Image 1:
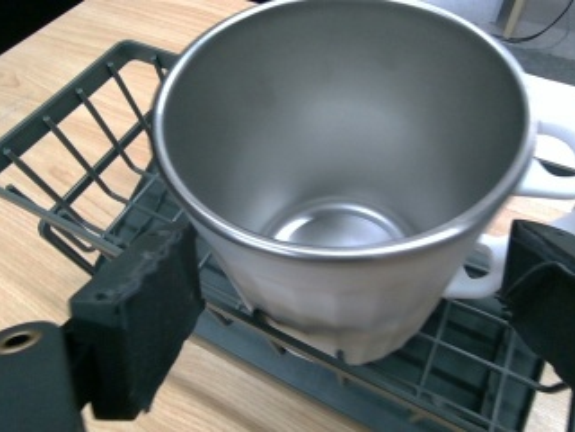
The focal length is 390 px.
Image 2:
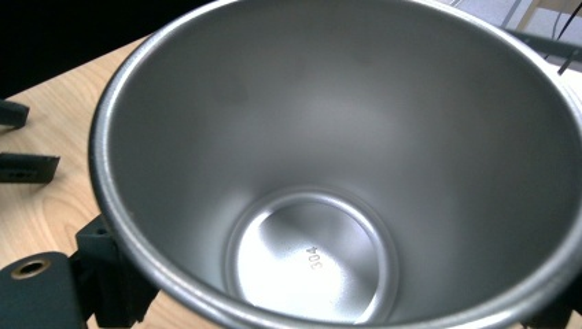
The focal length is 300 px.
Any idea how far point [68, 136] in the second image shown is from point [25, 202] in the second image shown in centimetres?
7.5
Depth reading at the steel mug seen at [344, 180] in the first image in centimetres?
15.9
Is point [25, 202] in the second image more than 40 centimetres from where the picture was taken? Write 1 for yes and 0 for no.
0
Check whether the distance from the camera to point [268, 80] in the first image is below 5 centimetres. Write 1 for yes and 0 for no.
0
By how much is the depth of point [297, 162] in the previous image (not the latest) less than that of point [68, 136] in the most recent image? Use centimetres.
13.5
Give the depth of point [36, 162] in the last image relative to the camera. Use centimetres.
23.3
